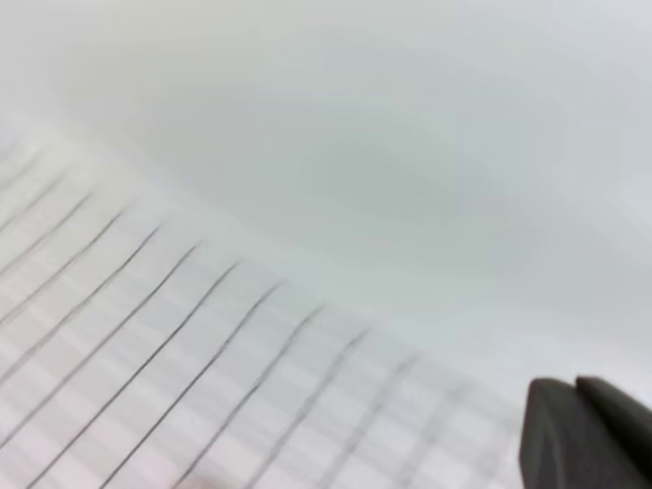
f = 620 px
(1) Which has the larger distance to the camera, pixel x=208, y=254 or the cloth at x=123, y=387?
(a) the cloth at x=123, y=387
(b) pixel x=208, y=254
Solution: b
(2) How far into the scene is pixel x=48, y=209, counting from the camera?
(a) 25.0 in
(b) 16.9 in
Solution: a
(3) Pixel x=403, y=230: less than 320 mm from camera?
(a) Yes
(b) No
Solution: b
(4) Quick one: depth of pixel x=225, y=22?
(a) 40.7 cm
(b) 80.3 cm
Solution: a
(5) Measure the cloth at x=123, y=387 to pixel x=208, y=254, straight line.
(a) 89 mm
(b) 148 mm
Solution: b
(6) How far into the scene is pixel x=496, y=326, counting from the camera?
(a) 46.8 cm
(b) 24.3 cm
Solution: a
